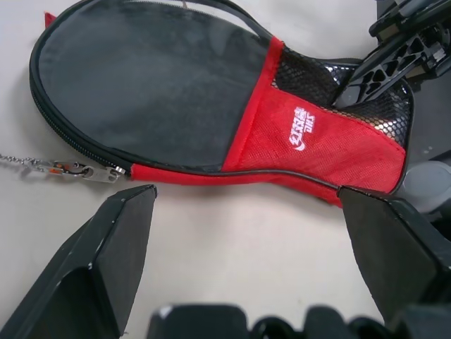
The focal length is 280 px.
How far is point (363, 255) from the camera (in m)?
0.086
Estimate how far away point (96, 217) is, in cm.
6.9
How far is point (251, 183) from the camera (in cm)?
18.0
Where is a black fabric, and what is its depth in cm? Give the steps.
Location: (152, 79)
Edge pixels: (47, 40), (243, 111)
Size in pixels = sqrt((243 - 47)**2 + (111 - 40)**2) = 208 px
Real size ~ 13.8 cm
Distance from the camera = focal length * real size / size in pixels = 280 * 13.8 / 208 = 18.6 cm
